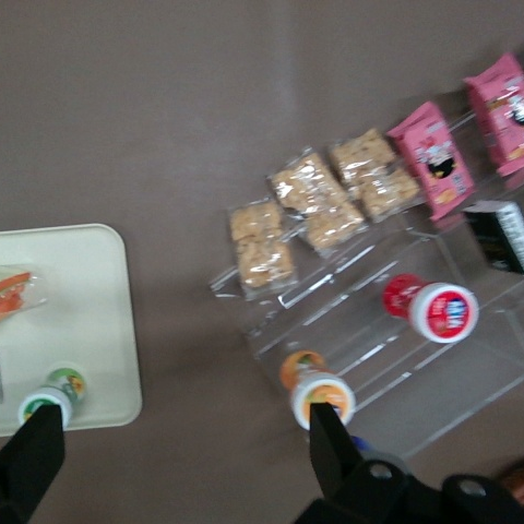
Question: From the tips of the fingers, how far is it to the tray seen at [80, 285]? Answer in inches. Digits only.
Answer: 16.2

